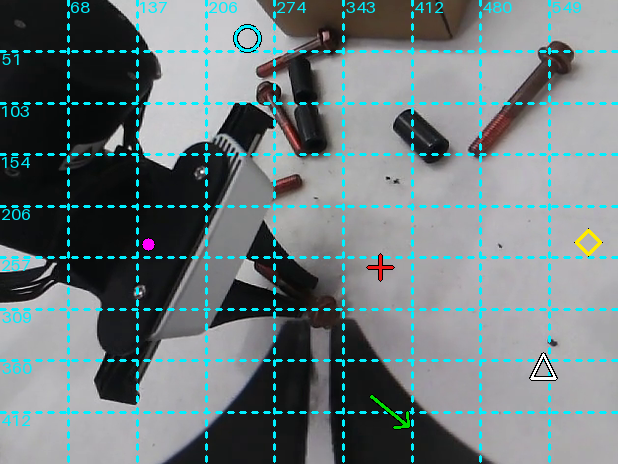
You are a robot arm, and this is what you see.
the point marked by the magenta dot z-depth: 174 mm
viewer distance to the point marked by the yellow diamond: 234 mm
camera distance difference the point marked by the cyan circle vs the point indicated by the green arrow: 342 mm
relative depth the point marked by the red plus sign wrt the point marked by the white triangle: 55 mm
